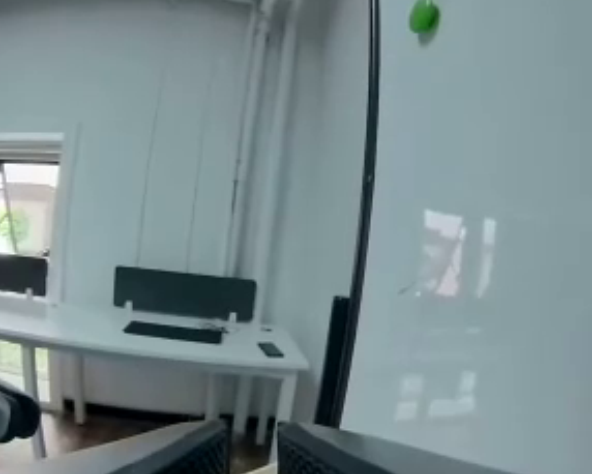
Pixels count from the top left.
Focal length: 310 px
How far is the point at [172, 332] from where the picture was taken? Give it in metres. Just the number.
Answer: 1.323
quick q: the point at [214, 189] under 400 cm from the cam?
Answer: yes
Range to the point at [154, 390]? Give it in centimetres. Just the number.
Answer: 167.0
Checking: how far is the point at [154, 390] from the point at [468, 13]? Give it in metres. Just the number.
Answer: 2.100
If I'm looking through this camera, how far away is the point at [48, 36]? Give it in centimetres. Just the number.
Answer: 157.4
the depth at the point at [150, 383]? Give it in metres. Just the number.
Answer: 1.664
